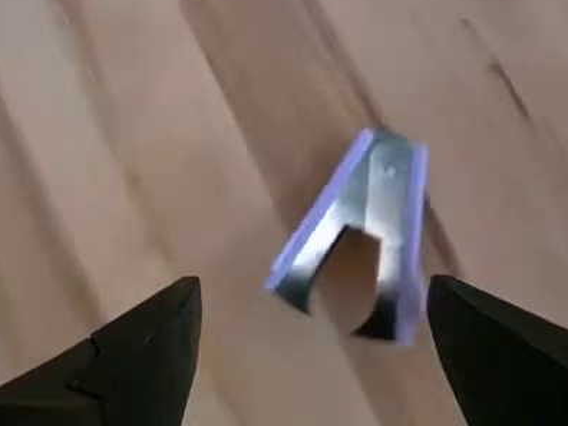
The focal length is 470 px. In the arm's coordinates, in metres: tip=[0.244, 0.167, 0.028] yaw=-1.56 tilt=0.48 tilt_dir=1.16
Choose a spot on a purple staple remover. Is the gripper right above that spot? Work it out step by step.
Purple staple remover: at (370, 200)
Where the gripper would land: (367, 255)
Offset right in the image ≈ 0.004 m
Offset up in the image ≈ 0.020 m
Image right, in the arm's axes = (cos(yaw), sin(yaw)) = (cos(-1.56), sin(-1.56)) = (0.011, -1.000)
Image up, in the arm's axes = (-sin(yaw), cos(yaw)) = (1.000, 0.011)
Move = offset right × image right + offset up × image up = 0.004 × (0.011, -1.000) + 0.020 × (1.000, 0.011) = (0.020, -0.004) m
Goal = tip + move = (0.244, 0.167) + (0.020, -0.004) = (0.264, 0.163) m
Length of the move = √(0.020² + (-0.004)²) = 0.02040 m
Lined up (within 0.02 m)? 0.02040 ≥ 0.02, so no
